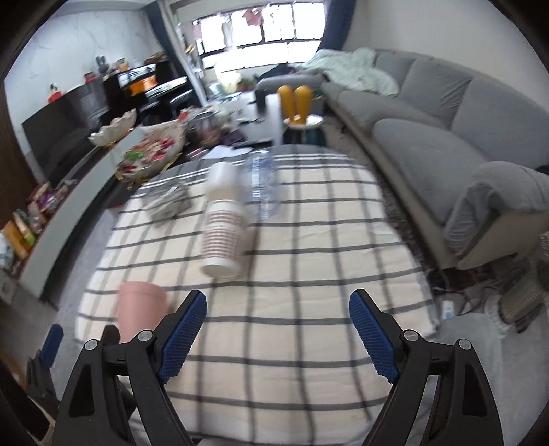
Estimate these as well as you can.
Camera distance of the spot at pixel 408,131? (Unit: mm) 742 mm
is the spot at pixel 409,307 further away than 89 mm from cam yes
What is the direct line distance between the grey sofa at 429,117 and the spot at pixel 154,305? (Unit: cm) 162.1 cm
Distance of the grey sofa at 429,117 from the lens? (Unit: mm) 961 mm
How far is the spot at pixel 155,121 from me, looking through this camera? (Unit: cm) 192.6 cm
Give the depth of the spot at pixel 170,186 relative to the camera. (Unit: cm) 36.3 cm
